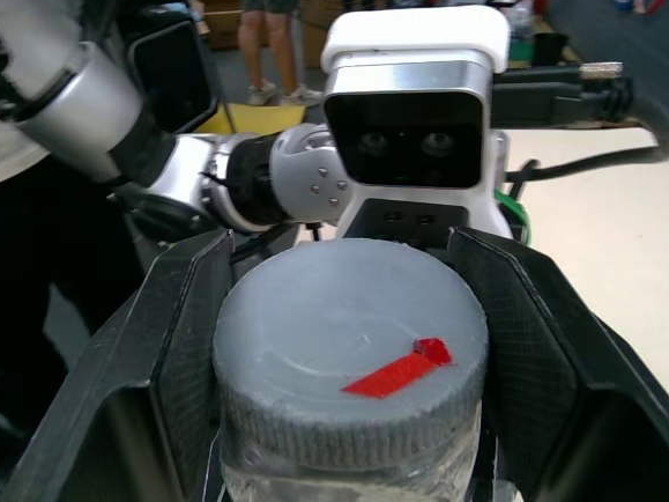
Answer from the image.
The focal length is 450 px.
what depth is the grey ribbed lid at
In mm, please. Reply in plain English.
The z-distance from the camera to the grey ribbed lid is 74mm.
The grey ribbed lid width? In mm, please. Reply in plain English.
A gripper closing on the grey ribbed lid needs an opening of about 42mm.
